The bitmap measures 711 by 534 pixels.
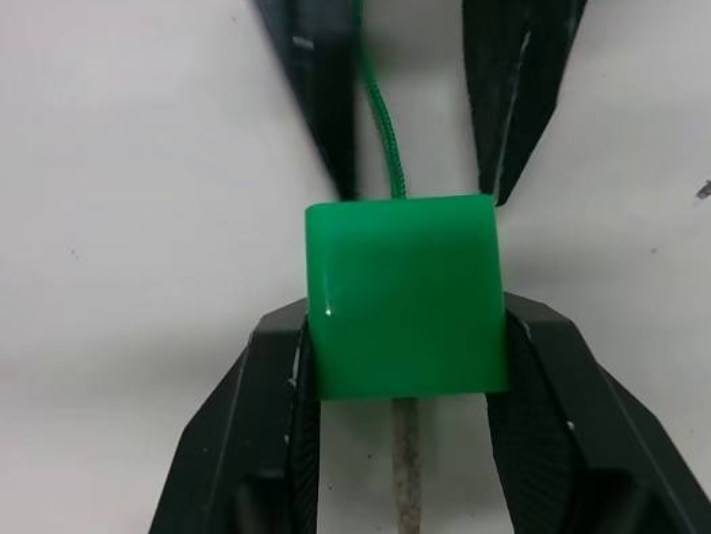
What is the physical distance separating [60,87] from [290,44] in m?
0.062

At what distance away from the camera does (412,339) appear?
0.252 feet

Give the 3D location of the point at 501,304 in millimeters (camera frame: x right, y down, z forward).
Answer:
(22, 6, 79)

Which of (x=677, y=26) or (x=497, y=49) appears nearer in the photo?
(x=497, y=49)

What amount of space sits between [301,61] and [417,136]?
36mm

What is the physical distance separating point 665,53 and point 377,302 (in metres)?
0.088

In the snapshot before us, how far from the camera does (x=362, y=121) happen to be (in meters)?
0.107

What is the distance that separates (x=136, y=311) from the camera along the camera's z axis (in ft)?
0.330

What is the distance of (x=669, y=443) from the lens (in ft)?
0.205

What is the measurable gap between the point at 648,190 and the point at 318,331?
0.247 feet

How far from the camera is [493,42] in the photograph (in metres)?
0.092

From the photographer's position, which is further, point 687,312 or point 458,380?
point 687,312

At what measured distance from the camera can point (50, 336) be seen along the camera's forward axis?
0.099 meters

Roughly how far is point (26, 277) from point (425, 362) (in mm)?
79

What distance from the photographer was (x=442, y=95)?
10.9 cm

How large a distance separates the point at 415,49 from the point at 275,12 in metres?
0.045

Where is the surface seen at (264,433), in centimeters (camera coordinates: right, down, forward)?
(-1.1, 1.9, 6.2)

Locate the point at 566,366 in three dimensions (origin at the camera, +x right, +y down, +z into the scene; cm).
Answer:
(2.7, 1.3, 6.8)

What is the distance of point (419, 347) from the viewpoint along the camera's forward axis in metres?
0.077

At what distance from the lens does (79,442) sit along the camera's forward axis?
0.095 m

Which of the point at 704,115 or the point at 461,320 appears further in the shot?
the point at 704,115
